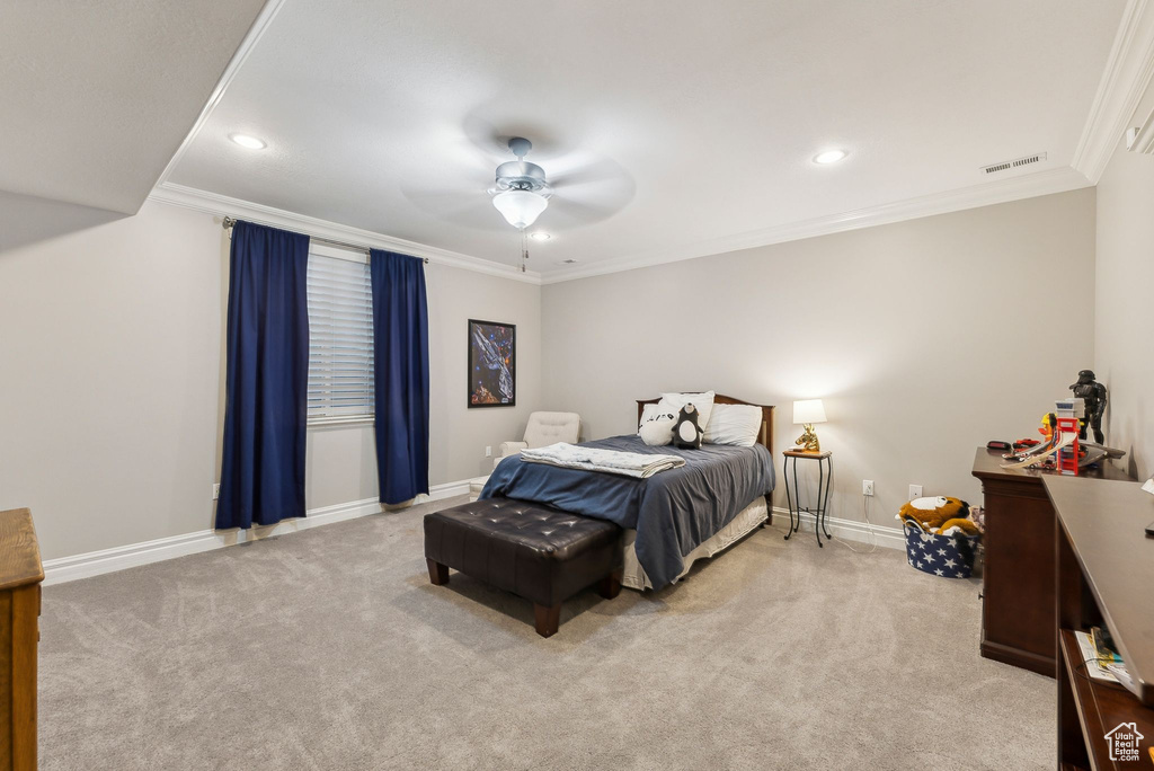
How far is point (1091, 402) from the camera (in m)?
2.30
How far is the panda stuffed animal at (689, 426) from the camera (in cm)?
390.2
